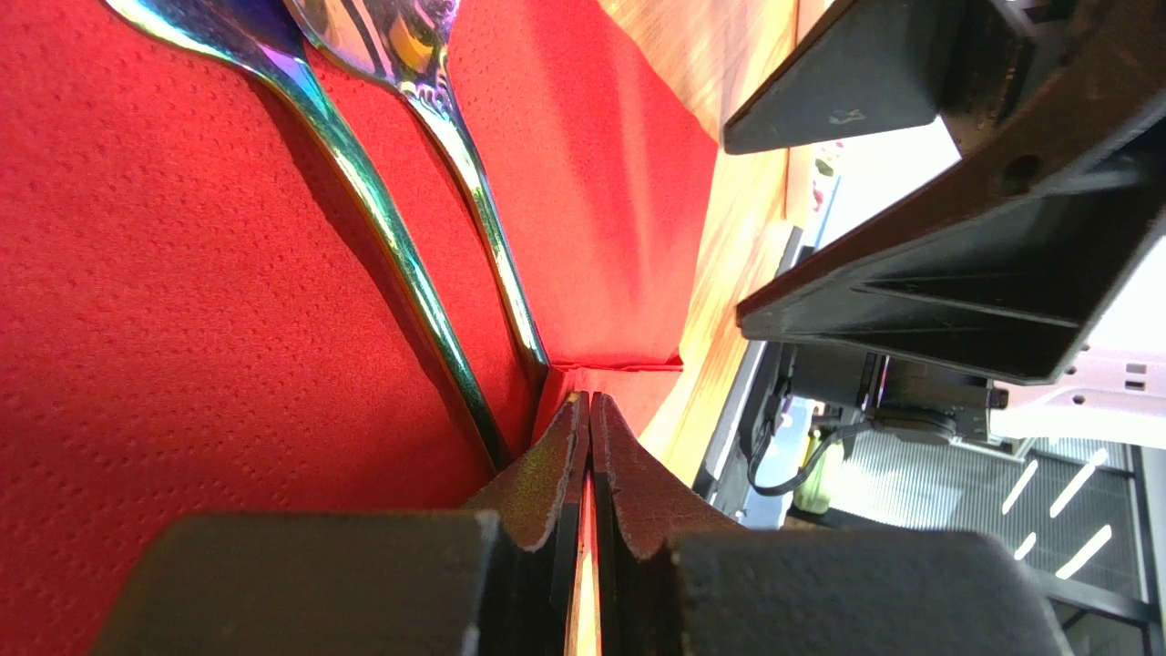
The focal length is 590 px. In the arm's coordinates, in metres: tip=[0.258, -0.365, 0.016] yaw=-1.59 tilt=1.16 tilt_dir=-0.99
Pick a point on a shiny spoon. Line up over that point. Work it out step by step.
Shiny spoon: pixel (240, 30)
Going straight down, the gripper lands at: (560, 401)
Error right in the image ≈ -0.073 m
Error up in the image ≈ 0.077 m
Image right, in the arm's axes = (cos(yaw), sin(yaw)) = (cos(-1.59), sin(-1.59)) = (-0.019, -1.000)
Image up, in the arm's axes = (-sin(yaw), cos(yaw)) = (1.000, -0.019)
Move = error right · image right + error up · image up = -0.073 · (-0.019, -1.000) + 0.077 · (1.000, -0.019) = (0.078, 0.072) m
Target = tip + move = (0.258, -0.365) + (0.078, 0.072) = (0.336, -0.293) m
Length of the move = √(0.078² + 0.072²) = 0.106 m
Lined up before moving (within 0.02 m)? 0.106 ≥ 0.02, so no
